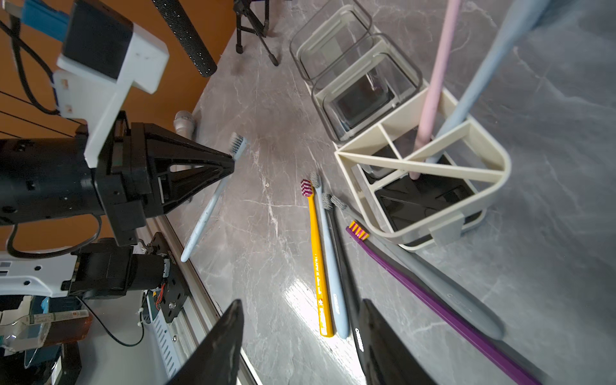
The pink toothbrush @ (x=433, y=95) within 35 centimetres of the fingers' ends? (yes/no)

yes

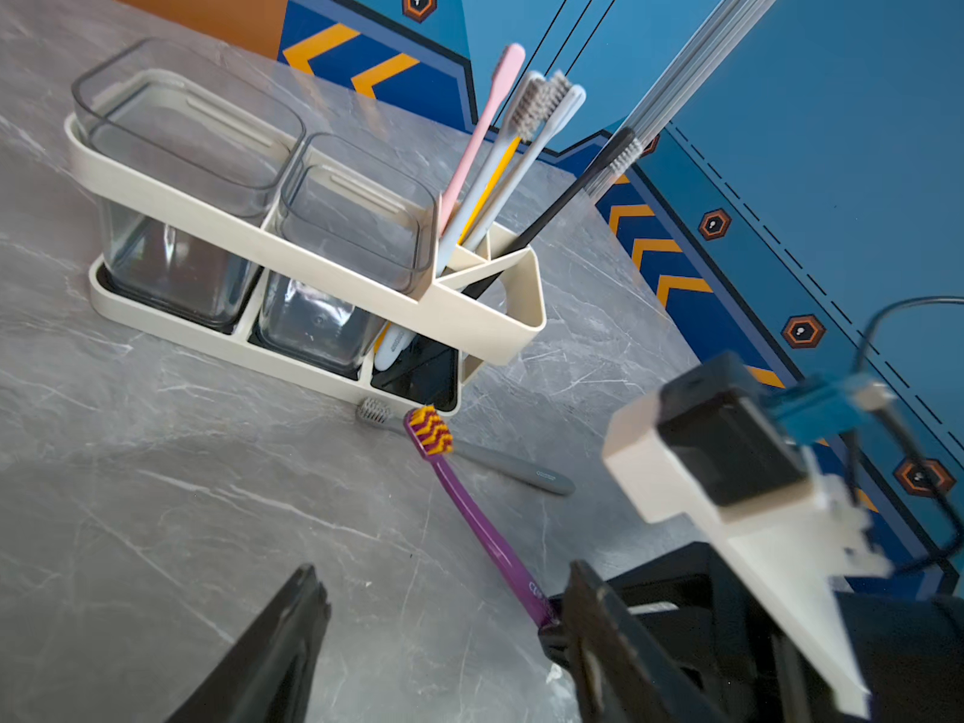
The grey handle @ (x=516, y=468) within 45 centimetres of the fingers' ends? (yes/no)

yes

